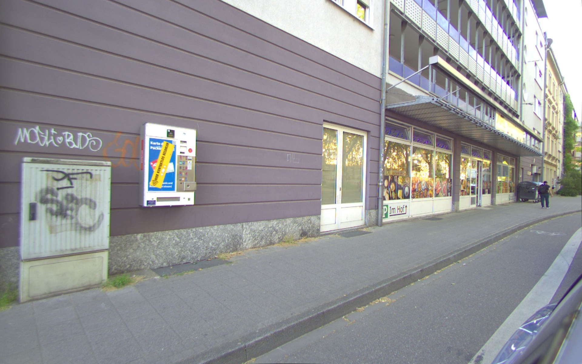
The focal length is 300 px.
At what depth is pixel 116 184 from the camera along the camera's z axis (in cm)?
378

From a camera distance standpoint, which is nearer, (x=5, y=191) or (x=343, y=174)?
(x=5, y=191)

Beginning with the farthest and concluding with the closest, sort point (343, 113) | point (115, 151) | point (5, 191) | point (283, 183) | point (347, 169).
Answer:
point (347, 169) > point (343, 113) > point (283, 183) > point (115, 151) > point (5, 191)

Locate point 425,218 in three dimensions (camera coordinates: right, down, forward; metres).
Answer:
(4.61, 1.26, 10.00)

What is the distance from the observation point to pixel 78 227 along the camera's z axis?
10.6 feet

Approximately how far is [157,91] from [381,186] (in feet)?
19.9

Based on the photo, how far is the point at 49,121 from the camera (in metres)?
3.33

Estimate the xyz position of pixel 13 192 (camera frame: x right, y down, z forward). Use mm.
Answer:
(-2833, 140, 3111)

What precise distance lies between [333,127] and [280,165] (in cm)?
193

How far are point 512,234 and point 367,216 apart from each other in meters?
4.43

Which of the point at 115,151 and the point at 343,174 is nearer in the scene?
the point at 115,151

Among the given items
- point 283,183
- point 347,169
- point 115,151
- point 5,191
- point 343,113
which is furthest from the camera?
point 347,169

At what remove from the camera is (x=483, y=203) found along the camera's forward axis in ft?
51.5

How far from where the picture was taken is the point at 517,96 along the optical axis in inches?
811

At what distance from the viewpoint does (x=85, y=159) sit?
342 centimetres

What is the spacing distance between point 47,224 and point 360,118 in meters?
6.47

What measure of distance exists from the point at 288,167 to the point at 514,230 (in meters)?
7.75

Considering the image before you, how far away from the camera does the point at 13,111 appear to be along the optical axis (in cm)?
311

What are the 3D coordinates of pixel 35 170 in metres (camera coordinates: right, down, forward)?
(-2.50, -0.08, 2.99)

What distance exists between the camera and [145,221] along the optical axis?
4.03 m

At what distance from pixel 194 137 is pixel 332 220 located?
12.9 ft

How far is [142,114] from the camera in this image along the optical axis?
13.1ft

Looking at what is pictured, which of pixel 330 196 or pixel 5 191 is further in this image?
pixel 330 196
